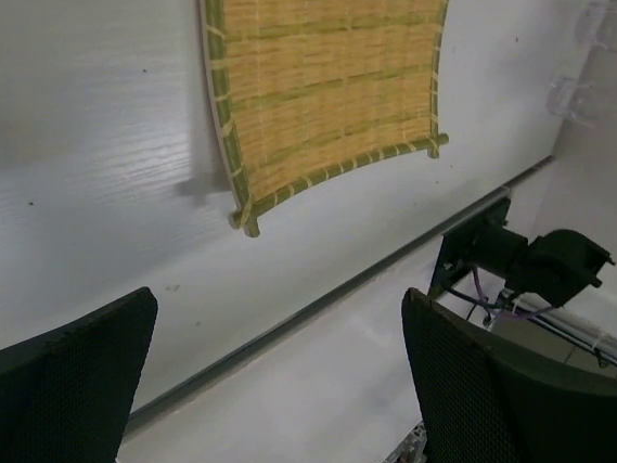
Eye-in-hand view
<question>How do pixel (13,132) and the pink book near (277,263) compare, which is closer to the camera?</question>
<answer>I can't spot any pink book.</answer>
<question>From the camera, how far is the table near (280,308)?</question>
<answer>I'd say 13.5 in.</answer>
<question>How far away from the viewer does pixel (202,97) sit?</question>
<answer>Around 8.5 in.</answer>
